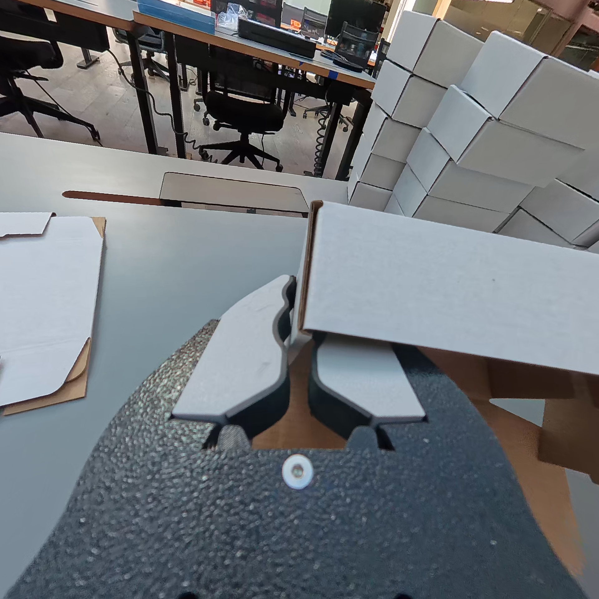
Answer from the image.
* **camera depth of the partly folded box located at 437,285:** 80 mm
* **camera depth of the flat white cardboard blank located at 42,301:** 238 mm
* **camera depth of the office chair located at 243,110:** 1645 mm
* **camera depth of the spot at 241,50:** 1170 mm
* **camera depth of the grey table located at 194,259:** 327 mm
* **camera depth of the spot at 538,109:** 268 mm
